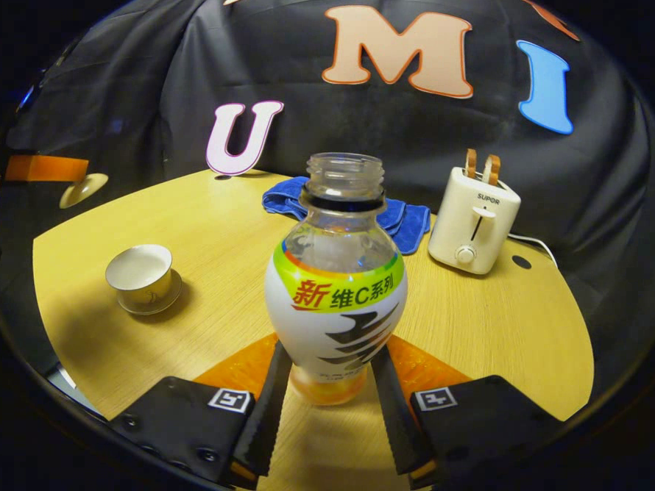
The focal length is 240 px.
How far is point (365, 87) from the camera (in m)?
0.497
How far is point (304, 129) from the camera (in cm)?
63.1
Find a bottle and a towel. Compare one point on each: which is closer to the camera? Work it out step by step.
Bottle: pixel (336, 275), depth: about 7.7 cm
Towel: pixel (402, 220), depth: about 49.1 cm
Depths: 7.7 < 49.1
Closer to the camera: bottle
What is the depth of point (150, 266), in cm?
23.7
